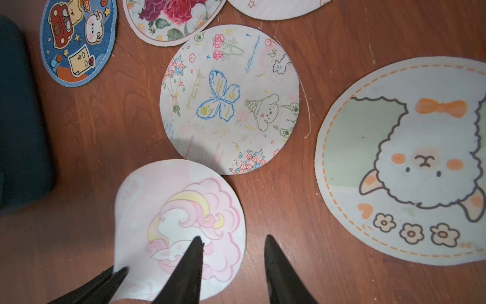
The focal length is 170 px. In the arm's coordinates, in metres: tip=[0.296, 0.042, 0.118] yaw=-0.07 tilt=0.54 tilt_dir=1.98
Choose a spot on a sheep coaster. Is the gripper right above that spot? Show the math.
Sheep coaster: pixel (408, 163)
Going straight down, the gripper lands at: (261, 197)
Gap right in the image ≈ 0.140 m
Gap up in the image ≈ 0.040 m
Image right, in the arm's axes = (cos(yaw), sin(yaw)) = (cos(-0.07), sin(-0.07)) = (0.998, -0.070)
Image up, in the arm's axes = (-sin(yaw), cos(yaw)) = (0.070, 0.998)
Move = gap right · image right + gap up · image up = 0.140 · (0.998, -0.070) + 0.040 · (0.070, 0.998) = (0.143, 0.030) m
Target = tip + move = (0.296, 0.042) + (0.143, 0.030) = (0.439, 0.072) m
Length of the move = √(0.143² + 0.030²) = 0.146 m
Lined up (within 0.02 m)? 0.146 ≥ 0.02, so no
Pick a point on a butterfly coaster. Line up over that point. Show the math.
Butterfly coaster: pixel (228, 102)
Going straight down, the gripper lands at: (261, 197)
Gap right in the image ≈ -0.039 m
Gap up in the image ≈ 0.104 m
Image right, in the arm's axes = (cos(yaw), sin(yaw)) = (cos(-0.07), sin(-0.07)) = (0.998, -0.070)
Image up, in the arm's axes = (-sin(yaw), cos(yaw)) = (0.070, 0.998)
Move = gap right · image right + gap up · image up = -0.039 · (0.998, -0.070) + 0.104 · (0.070, 0.998) = (-0.032, 0.107) m
Target = tip + move = (0.296, 0.042) + (-0.032, 0.107) = (0.264, 0.149) m
Length of the move = √((-0.032)² + 0.107²) = 0.112 m
Already lined up (within 0.02 m)? 0.112 ≥ 0.02, so no
